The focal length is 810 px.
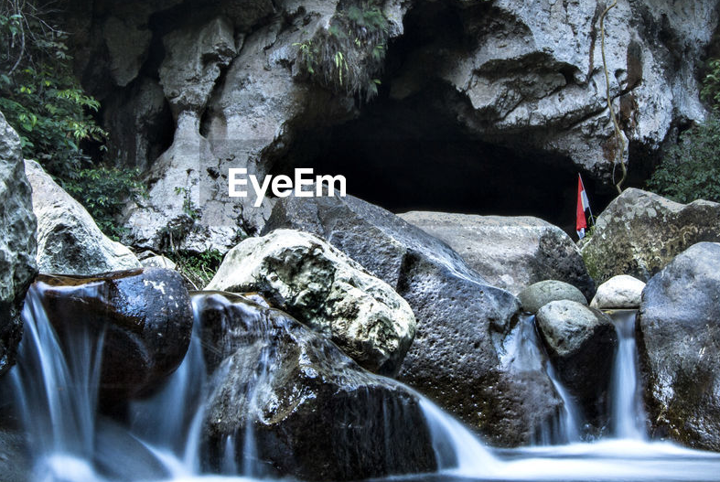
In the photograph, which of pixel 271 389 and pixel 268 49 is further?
pixel 268 49

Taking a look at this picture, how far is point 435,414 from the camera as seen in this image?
16.1ft

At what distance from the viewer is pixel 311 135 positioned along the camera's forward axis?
12.0 m

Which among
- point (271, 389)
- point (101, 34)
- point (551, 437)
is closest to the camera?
point (271, 389)

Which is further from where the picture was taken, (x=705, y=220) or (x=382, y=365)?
(x=705, y=220)

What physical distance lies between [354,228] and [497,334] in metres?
1.25

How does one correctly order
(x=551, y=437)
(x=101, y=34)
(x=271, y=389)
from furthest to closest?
(x=101, y=34)
(x=551, y=437)
(x=271, y=389)

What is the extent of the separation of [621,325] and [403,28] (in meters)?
6.09

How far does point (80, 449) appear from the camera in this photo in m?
4.00

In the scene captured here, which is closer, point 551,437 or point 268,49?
point 551,437

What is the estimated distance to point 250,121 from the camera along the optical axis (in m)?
10.4

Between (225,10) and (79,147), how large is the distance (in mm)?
2758

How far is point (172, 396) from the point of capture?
4.27m

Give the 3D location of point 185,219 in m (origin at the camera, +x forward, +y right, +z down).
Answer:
(9.78, -2.09, -0.26)

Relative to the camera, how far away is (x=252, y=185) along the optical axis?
10.4m

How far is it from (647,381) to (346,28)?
20.2 feet

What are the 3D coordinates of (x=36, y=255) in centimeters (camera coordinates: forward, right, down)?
(386, -152, 6)

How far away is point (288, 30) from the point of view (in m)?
10.6

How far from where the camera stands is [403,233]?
6.10 m

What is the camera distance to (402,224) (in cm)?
631

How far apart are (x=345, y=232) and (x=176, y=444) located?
218 cm

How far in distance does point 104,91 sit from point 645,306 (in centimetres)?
742

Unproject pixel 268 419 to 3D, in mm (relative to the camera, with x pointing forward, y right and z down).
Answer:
(4013, -441, 857)
